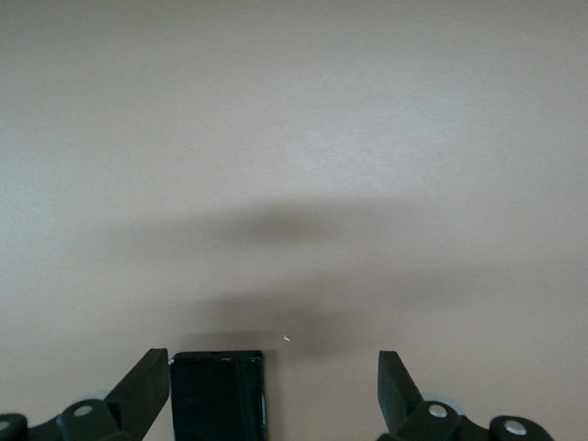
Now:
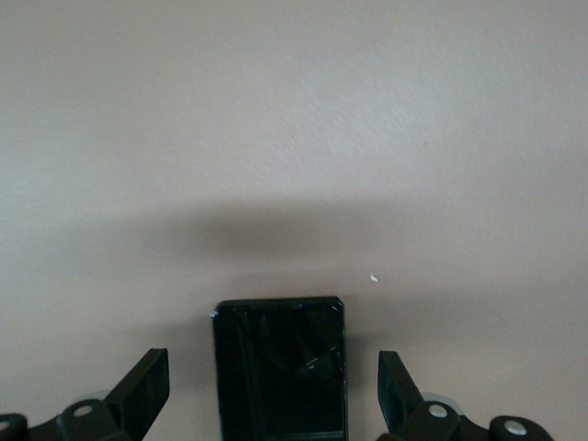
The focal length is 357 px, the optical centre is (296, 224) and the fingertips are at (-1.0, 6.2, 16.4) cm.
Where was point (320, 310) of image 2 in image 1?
[245, 364]
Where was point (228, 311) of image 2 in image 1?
[180, 362]
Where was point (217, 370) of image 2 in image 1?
[172, 410]
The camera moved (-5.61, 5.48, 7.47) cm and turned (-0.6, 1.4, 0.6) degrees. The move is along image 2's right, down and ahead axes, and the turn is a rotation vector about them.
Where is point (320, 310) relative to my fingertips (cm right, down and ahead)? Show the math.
Same point in image 1: (245, 364)
Lens distortion: small
Corrected for the turn = (245, 364) rotated by (0.6, -1.4, -0.6) degrees = (238, 361)
Parallax in x = 238 - 320 = -82 px
Pixels from centre = 238 - 296 = -58 px
Depth = (focal length × move right - pixels from centre × move ahead) / parallax = (357 × (-5.61) - (-58) × 7.47) / (-82) = (-2002.77 - (-433.26)) / (-82) = -1569.51 / (-82) = 19.1 cm
Right of the camera = (x - centre x) × depth / focal length = (320 - 296) × 19.1 / 357 = 1.3 cm
Down from the camera = (y - centre y) × depth / focal length = (310 - 224) × 19.1 / 357 = 4.6 cm
Offset = (right, down, depth) - fingertips = (1.3, 4.6, 19.1) - (-1.0, 6.2, 16.4) = (2.3, -1.6, 2.7) cm
Would the fingertips close on that exact spot? no
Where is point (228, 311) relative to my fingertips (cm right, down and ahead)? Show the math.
Same point in image 1: (180, 362)
Lens distortion: small
Corrected for the turn = (180, 362) rotated by (0.6, -1.4, -0.6) degrees = (172, 360)
Parallax in x = 172 - 228 = -56 px
Pixels from centre = 172 - 296 = -124 px
Depth = (focal length × move right - pixels from centre × move ahead) / parallax = (357 × (-5.61) - (-124) × 7.47) / (-56) = (-2002.77 - (-926.28)) / (-56) = -1076.49 / (-56) = 19.2 cm
Right of the camera = (x - centre x) × depth / focal length = (228 - 296) × 19.2 / 357 = -3.7 cm
Down from the camera = (y - centre y) × depth / focal length = (311 - 224) × 19.2 / 357 = 4.7 cm
Offset = (right, down, depth) - fingertips = (-3.7, 4.7, 19.2) - (-1.0, 6.2, 16.4) = (-2.7, -1.5, 2.8) cm
Would the fingertips close on that exact spot? no
